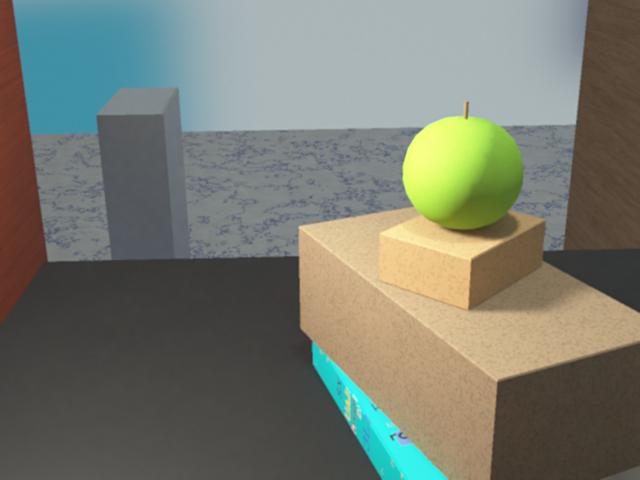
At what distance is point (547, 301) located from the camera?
0.488 metres

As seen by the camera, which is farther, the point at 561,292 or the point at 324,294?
the point at 324,294

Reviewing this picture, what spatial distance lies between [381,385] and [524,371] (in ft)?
0.421

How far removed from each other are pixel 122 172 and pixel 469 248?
1253 millimetres

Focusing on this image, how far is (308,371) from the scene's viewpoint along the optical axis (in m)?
0.629

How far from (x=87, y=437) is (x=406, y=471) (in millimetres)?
213

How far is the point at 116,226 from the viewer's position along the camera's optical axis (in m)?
1.677

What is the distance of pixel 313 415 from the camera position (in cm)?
57.5

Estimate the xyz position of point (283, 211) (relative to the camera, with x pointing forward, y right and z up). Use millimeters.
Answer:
(3339, -142, 111)

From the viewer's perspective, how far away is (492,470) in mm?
427

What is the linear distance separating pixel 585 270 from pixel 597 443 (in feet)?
1.194

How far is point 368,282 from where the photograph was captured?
518mm

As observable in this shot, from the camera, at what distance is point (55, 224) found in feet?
10.591

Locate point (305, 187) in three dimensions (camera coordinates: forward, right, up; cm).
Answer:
(361.9, -6.1, 22.1)

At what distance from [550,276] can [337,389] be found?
0.163 m

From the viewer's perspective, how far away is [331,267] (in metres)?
0.566

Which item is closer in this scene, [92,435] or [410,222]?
[410,222]

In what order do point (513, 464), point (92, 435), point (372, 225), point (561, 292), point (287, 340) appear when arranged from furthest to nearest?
point (287, 340) > point (372, 225) > point (92, 435) > point (561, 292) > point (513, 464)

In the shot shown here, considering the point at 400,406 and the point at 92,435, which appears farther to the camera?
the point at 92,435

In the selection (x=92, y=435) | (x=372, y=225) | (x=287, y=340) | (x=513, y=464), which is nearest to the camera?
(x=513, y=464)

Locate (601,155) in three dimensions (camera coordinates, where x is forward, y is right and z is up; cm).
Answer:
(242.3, 79.5, 23.9)

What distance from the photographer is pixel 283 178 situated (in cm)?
374.1

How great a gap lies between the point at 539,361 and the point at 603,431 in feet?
0.215
